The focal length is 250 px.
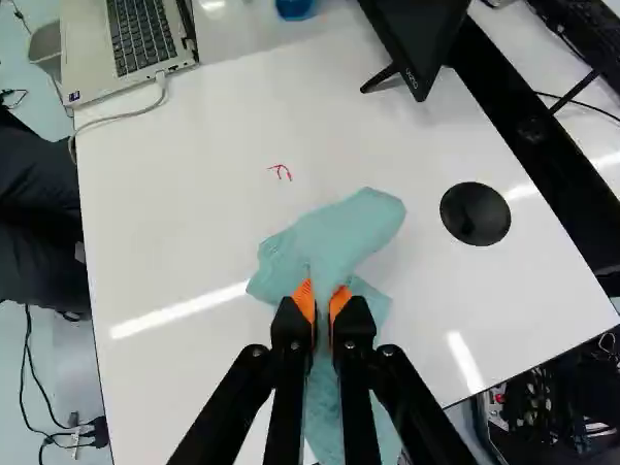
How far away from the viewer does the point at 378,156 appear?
0.352 metres

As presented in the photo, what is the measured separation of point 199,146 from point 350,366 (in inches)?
14.55

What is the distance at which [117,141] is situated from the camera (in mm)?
387

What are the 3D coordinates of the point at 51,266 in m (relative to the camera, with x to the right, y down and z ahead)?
(-0.638, 0.085, 0.618)

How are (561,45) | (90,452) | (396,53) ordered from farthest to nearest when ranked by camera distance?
(90,452) → (561,45) → (396,53)

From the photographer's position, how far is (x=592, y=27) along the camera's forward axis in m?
0.361

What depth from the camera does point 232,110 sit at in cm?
39.4

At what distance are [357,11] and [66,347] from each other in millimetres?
1570

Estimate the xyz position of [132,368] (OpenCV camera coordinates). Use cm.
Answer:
(-20.2, 15.5, 27.8)

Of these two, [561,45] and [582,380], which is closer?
[561,45]

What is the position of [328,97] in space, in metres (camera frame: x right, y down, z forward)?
(0.030, -0.208, 0.392)

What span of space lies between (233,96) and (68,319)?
131.9 cm

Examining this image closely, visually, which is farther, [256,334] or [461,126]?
[461,126]

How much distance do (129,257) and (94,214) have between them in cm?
8.7

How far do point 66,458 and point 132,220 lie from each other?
1294 millimetres

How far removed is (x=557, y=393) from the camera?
0.702 m

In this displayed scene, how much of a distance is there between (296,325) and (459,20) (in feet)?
1.018

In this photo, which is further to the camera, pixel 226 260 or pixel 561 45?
pixel 561 45

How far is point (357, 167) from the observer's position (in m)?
0.348

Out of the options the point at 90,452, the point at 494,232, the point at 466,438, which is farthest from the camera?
the point at 90,452

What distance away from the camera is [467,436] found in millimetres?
830

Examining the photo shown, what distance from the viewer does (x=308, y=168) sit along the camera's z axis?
0.352m

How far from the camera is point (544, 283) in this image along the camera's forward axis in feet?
0.912
